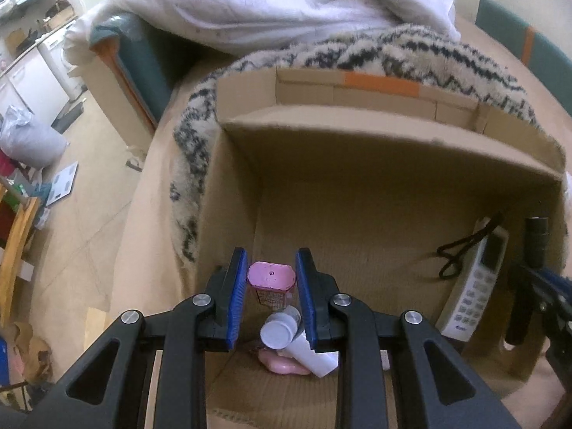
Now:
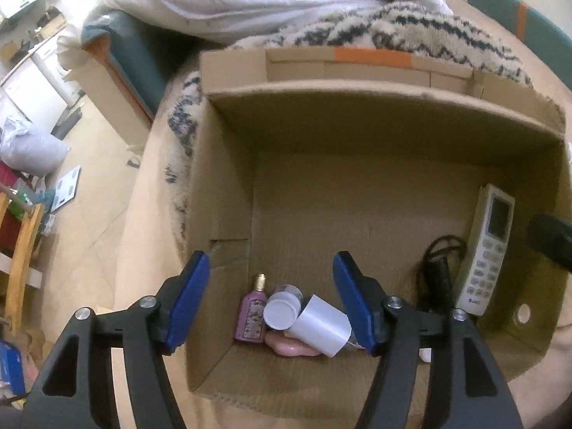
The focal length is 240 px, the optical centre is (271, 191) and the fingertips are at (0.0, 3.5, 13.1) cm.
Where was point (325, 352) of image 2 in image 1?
[315, 371]
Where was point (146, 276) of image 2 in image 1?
[145, 286]
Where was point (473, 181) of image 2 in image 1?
[470, 214]
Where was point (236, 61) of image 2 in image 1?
[249, 84]
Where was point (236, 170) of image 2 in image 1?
[242, 196]
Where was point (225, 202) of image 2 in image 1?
[231, 228]
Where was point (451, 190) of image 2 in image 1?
[448, 222]
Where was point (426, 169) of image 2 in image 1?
[426, 201]
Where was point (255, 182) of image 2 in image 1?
[259, 207]
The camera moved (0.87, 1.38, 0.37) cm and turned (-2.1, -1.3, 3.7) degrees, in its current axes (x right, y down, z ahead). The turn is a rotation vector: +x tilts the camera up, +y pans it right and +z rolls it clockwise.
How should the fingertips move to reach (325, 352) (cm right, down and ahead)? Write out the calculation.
In image 1: (315, 371)
Lens distortion: too large to triangulate
Depth ≈ 14.5 cm
Right of the camera ≈ 4.0 cm
Down from the camera ≈ 11.9 cm
From the fingertips = (right, down, depth) − fingertips = (4.0, 11.9, 14.5) − (0.0, 3.5, 13.1) = (4.0, 8.4, 1.4) cm
Is that point where the fingertips would close? no
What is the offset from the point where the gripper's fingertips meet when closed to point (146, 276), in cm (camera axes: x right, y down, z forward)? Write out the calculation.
In image 1: (145, 286)
Lens distortion: too large to triangulate
Depth ≈ 23.7 cm
Right of the camera ≈ -14.3 cm
Down from the camera ≈ 9.7 cm
From the fingertips = (right, down, depth) − fingertips = (-14.3, 9.7, 23.7) − (0.0, 3.5, 13.1) = (-14.3, 6.2, 10.6) cm
Is that point where the fingertips would close? no
